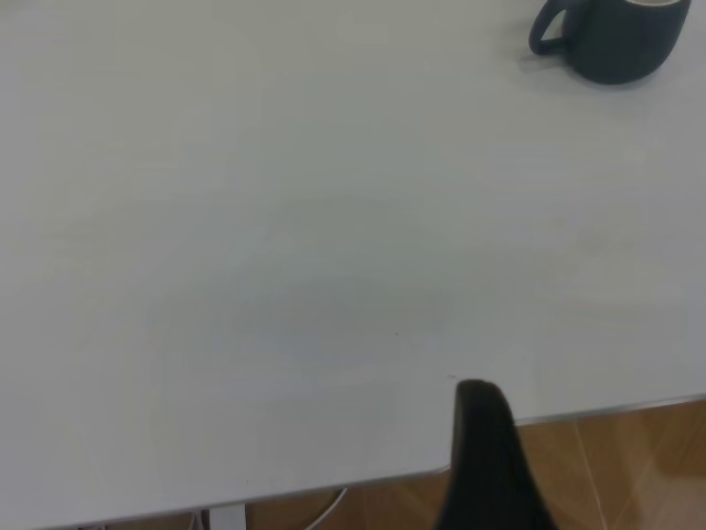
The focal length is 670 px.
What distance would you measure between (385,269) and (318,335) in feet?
0.232

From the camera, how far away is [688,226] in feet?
1.685

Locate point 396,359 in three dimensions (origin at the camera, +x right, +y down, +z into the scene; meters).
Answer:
(0.025, 0.060, 0.472)

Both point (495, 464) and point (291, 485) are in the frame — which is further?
point (291, 485)

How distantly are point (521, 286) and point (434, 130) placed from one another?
0.152m

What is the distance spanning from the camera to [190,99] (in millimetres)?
574

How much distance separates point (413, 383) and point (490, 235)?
0.430 feet

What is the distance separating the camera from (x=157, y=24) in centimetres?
61.1

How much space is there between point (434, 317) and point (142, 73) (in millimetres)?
331

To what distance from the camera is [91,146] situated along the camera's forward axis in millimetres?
554

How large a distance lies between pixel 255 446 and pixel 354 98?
0.973ft

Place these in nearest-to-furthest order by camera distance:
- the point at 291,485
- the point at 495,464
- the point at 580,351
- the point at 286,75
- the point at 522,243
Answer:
1. the point at 495,464
2. the point at 291,485
3. the point at 580,351
4. the point at 522,243
5. the point at 286,75

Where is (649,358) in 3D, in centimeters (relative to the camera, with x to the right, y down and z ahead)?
(19.9, 5.9, 46.9)

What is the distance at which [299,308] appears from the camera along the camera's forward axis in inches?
19.29

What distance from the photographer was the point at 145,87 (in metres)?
0.580

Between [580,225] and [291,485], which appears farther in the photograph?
[580,225]

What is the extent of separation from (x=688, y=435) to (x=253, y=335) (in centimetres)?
103.3

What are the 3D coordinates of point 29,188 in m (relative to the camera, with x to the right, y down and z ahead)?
(-0.261, -0.067, 0.538)

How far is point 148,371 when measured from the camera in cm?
47.2

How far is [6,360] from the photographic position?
477mm

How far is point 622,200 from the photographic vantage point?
52.4 centimetres

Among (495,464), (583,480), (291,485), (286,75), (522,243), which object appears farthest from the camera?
(583,480)
